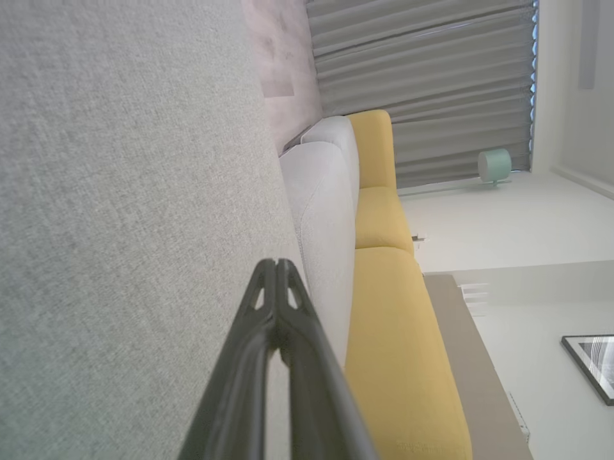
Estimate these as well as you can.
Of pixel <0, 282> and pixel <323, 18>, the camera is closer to pixel <0, 282>.
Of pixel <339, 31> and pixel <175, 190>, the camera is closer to pixel <175, 190>.
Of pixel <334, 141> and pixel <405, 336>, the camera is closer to pixel <405, 336>.
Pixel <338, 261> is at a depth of 87.2 cm.
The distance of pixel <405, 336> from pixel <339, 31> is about 322.1 cm.
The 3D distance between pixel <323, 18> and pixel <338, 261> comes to 325.0 cm.
